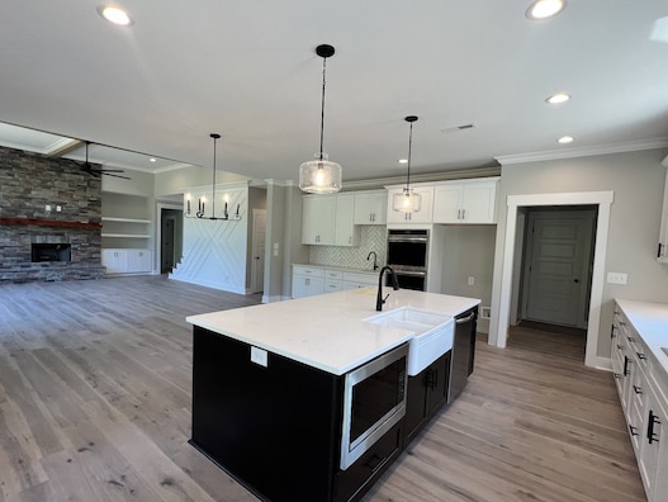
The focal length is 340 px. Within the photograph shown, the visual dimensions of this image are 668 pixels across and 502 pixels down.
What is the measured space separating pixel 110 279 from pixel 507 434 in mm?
10073

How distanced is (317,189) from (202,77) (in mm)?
1210

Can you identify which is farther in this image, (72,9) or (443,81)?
(443,81)

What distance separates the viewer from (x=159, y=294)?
7.39m

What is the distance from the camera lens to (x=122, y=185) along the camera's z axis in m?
9.63

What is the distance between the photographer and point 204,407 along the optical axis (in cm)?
215

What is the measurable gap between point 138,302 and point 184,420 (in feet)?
15.9

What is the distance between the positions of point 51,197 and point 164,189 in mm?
2737

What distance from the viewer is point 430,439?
2497 millimetres

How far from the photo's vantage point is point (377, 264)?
6603 mm

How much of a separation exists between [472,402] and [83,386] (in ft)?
11.6

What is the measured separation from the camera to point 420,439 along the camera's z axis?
8.18 feet

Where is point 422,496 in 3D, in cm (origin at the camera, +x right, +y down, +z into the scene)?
(50, 140, 192)

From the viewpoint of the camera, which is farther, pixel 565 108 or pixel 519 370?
pixel 519 370

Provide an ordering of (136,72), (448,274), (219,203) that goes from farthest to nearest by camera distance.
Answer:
1. (219,203)
2. (448,274)
3. (136,72)

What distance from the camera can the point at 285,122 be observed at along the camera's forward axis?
3.51 m

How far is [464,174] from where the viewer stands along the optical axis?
18.4 feet

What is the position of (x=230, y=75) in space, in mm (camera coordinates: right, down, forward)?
(-778, -1291, 2505)

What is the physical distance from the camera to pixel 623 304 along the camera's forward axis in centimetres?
357

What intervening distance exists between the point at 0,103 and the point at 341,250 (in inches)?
214

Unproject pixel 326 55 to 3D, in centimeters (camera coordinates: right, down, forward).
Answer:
(-6, -124, 220)

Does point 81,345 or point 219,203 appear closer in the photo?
point 81,345

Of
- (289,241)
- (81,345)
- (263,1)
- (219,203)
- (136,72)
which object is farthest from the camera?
(219,203)
